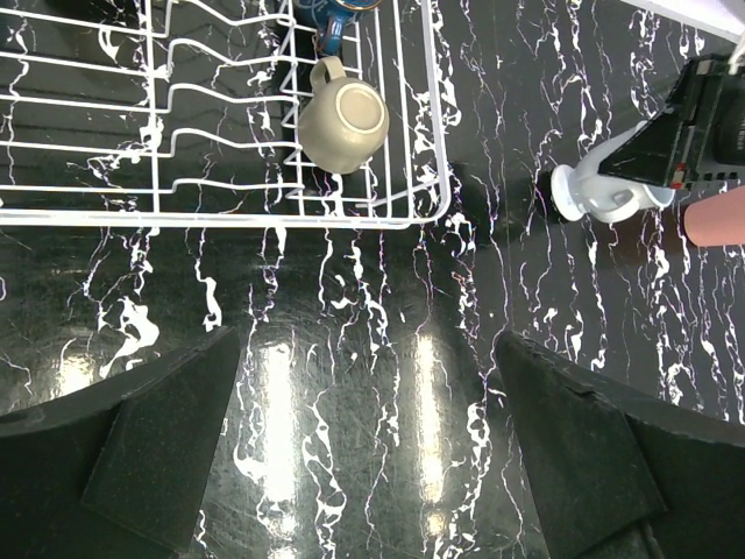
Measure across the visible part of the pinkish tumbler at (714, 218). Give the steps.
True size ≈ 6.6 cm
Edge pixels: (714, 196), (714, 246)
Size in pixels = 246 - 196 = 50 px
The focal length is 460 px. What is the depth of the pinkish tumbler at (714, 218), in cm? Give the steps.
Depth = focal length · true size / size in pixels = 460 · 6.6 / 50 = 60.7 cm
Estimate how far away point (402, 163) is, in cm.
43.9
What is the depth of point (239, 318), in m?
0.364
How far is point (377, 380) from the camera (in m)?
0.408
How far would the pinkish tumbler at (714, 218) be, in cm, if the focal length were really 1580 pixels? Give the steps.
Depth = focal length · true size / size in pixels = 1580 · 6.6 / 50 = 208.6 cm
